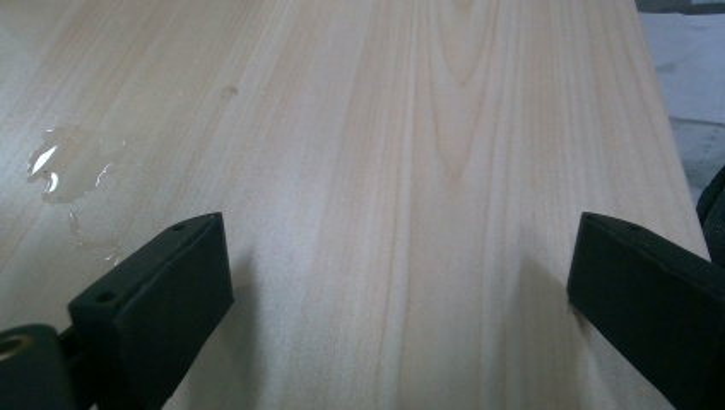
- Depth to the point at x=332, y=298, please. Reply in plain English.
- Judging by eye, the point at x=332, y=298 is 97 millimetres from the camera.
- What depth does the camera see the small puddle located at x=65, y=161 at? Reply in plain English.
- The range from the camera to the small puddle located at x=65, y=161 is 117 millimetres.
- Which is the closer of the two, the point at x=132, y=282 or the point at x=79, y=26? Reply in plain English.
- Looking at the point at x=132, y=282 and the point at x=79, y=26, what sits nearer the lens is the point at x=132, y=282.
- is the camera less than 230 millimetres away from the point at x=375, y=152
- yes
